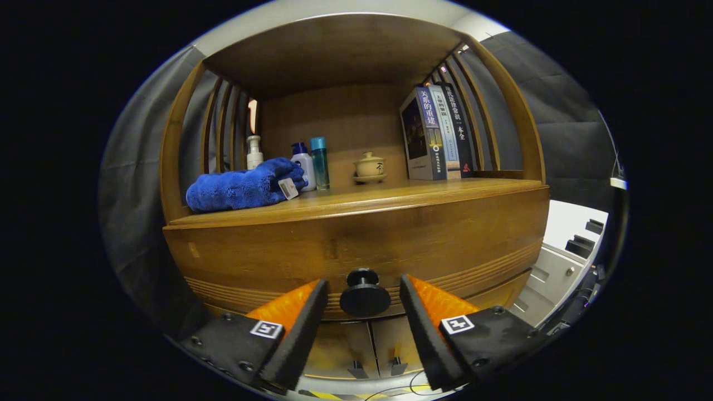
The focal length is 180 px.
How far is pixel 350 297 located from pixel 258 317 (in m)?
0.073

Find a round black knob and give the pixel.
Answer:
(365, 294)

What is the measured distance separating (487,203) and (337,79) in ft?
1.800

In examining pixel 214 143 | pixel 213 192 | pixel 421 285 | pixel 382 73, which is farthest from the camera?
pixel 382 73

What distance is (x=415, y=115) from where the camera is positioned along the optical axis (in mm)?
360

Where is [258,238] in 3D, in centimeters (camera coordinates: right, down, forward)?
(-10.8, 3.7, 16.5)

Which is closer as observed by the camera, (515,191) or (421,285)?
(421,285)

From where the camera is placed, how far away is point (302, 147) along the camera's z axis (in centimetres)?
42.3

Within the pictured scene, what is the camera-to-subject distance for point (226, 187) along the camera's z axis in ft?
0.617

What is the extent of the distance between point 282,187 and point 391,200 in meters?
0.174

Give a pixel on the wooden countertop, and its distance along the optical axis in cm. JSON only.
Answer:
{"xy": [390, 195], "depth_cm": 18.5}

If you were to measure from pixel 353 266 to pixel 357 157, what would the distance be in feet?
1.332

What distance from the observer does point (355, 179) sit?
17.80 inches

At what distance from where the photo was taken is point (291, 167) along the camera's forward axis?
30.7 cm

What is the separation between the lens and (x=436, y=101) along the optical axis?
12.08 inches

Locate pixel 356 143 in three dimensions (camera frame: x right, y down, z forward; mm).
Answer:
(-15, -212, 500)

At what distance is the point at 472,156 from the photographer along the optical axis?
13.01 inches

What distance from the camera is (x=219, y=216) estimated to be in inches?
6.82

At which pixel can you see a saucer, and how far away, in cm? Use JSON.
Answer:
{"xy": [370, 179], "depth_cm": 43.5}

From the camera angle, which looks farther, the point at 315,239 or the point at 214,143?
the point at 214,143

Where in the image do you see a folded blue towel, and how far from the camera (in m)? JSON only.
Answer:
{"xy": [243, 188], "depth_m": 0.192}

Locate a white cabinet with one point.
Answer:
[562,262]
